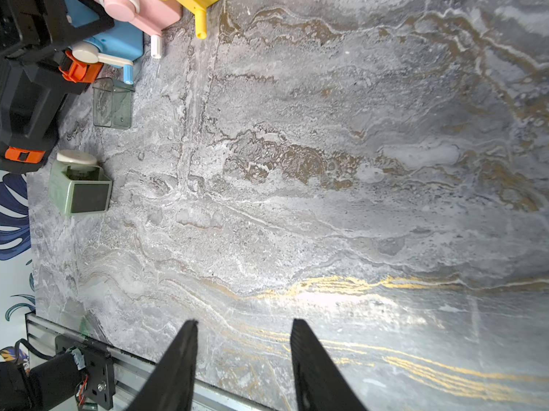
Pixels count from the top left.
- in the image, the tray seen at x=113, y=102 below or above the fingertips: above
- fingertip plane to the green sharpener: 227 mm
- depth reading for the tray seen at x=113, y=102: 359 mm
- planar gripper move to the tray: left by 198 mm; up by 42 mm
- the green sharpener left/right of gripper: left
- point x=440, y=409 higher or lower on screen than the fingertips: lower
